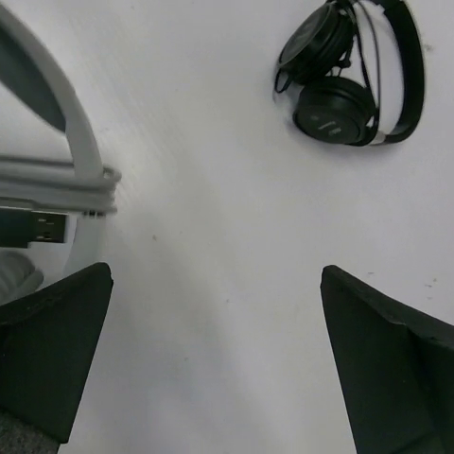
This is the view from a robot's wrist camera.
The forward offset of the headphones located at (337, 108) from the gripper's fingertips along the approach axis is 7.8 inches.
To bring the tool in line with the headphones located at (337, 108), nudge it right.
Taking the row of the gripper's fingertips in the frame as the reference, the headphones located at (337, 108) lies above it.
